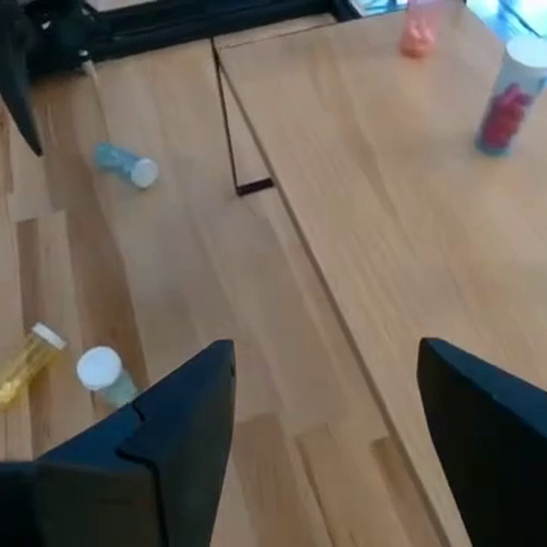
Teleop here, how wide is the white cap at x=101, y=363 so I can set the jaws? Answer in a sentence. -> The breadth of the white cap at x=101, y=363 is about 26 mm.
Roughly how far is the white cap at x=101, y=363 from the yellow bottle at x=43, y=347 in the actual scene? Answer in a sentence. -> As the crow flies, the white cap at x=101, y=363 to the yellow bottle at x=43, y=347 is 88 mm.
